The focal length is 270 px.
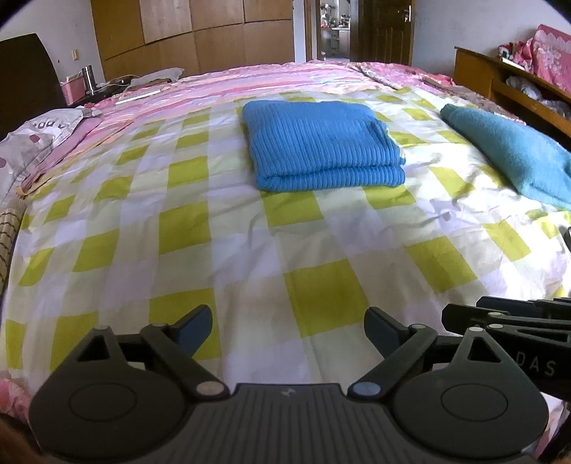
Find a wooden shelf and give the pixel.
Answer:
[500, 75]

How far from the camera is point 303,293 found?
198 millimetres

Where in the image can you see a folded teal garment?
[510, 150]

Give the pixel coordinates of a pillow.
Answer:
[43,132]

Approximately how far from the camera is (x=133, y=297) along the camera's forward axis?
200mm

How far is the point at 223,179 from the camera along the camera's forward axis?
308 millimetres

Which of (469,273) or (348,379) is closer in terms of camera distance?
(348,379)

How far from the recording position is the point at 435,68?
1.74 metres

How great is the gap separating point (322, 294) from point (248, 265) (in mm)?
66

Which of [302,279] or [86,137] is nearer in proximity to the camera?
[302,279]

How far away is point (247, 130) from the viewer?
410 millimetres

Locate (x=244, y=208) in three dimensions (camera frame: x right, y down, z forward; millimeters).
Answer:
(-44, -39, 267)

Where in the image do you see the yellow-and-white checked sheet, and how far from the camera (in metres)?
(250, 232), 0.245 metres

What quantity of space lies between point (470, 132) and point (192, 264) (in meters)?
0.51

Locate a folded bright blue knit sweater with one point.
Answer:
(321, 143)

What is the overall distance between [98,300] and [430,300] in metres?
0.29

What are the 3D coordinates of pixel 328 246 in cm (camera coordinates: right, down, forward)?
(3.5, -0.1, 23.0)

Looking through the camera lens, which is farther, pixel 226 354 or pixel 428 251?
pixel 428 251

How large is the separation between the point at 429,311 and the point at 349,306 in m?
0.06

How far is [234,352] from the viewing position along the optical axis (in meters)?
0.17

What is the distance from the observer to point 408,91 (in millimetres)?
610

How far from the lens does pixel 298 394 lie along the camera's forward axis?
58mm
